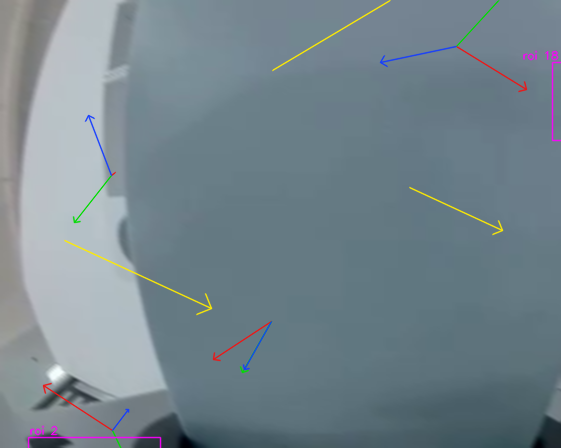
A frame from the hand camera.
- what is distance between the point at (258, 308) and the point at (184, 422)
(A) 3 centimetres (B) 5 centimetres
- (B) 5 centimetres
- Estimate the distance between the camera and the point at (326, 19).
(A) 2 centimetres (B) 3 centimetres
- (B) 3 centimetres
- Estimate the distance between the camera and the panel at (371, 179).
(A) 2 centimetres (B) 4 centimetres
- (B) 4 centimetres
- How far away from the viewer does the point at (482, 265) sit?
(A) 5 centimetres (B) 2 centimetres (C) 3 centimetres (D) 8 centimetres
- (C) 3 centimetres
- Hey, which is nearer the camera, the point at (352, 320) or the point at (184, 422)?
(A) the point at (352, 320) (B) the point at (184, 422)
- (A) the point at (352, 320)
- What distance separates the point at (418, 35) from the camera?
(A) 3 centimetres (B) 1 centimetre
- (A) 3 centimetres
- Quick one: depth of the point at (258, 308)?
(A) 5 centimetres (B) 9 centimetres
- (A) 5 centimetres
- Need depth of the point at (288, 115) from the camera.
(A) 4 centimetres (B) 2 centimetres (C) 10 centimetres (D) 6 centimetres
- (A) 4 centimetres
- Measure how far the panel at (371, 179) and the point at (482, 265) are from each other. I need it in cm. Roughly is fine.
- 2 centimetres
